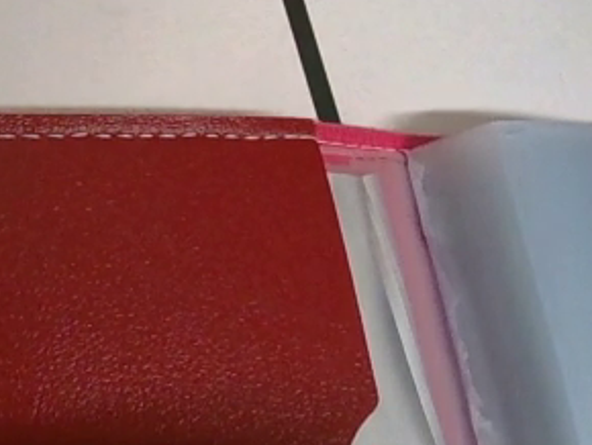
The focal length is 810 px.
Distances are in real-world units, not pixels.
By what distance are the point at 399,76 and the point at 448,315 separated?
4.3 cm

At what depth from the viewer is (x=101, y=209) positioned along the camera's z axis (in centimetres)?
10.2

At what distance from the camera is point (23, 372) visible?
0.093 meters

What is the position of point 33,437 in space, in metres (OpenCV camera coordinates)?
(-0.030, 0.025, 0.091)

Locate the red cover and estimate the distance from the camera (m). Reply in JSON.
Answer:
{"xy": [117, 286], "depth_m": 0.100}

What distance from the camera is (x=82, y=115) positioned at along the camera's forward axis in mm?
106

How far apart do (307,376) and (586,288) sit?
50 mm

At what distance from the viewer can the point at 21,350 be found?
9.3 centimetres

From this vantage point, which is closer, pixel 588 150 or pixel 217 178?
pixel 217 178

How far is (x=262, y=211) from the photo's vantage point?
0.111 meters

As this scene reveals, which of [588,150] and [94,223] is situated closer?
[94,223]

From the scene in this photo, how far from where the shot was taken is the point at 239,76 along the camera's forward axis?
4.97 inches

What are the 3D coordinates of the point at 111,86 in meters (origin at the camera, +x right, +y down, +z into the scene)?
(-0.027, -0.020, 0.117)

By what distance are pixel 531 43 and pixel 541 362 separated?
64 mm

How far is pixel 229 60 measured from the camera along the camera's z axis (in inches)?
4.97

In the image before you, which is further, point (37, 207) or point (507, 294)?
point (507, 294)

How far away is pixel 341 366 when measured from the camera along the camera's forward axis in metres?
0.109
